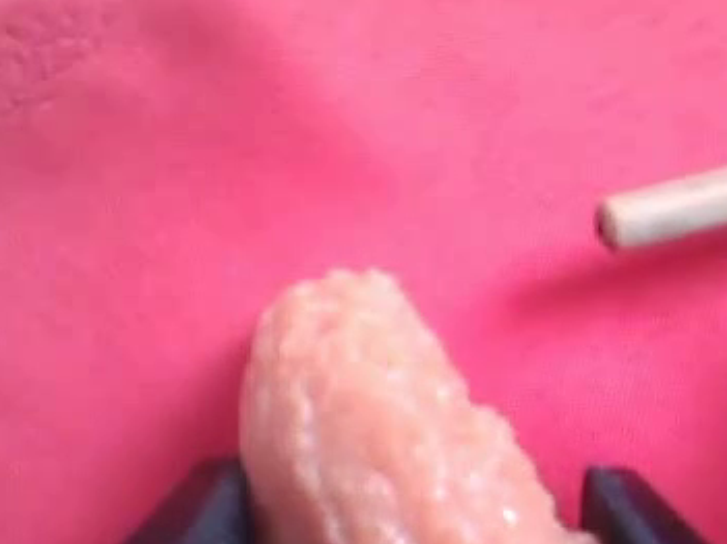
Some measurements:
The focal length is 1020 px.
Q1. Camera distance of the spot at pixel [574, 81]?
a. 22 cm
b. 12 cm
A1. b

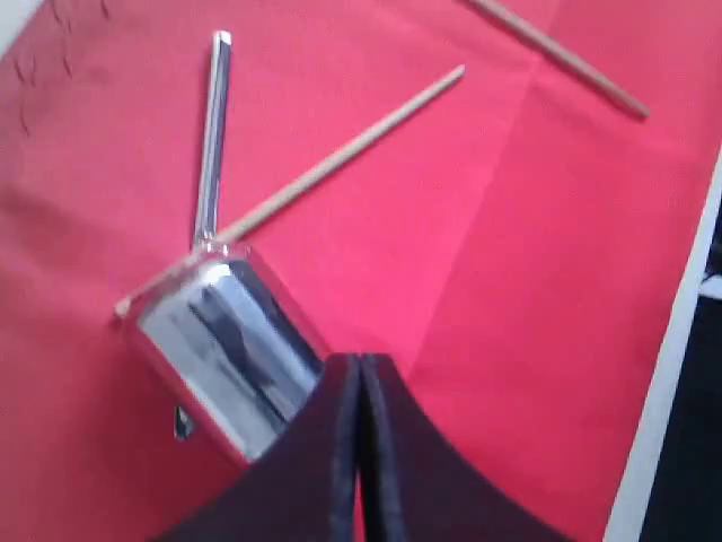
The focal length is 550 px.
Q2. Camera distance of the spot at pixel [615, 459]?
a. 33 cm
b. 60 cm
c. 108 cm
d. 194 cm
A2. a

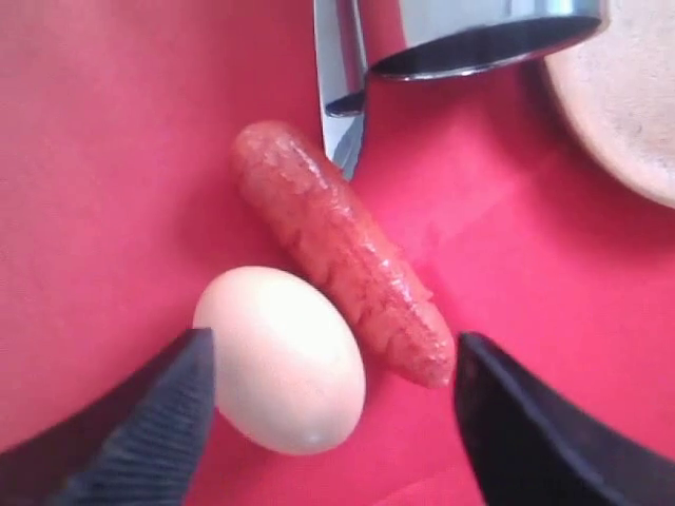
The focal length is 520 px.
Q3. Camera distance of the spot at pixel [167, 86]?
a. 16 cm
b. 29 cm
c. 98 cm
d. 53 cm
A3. a

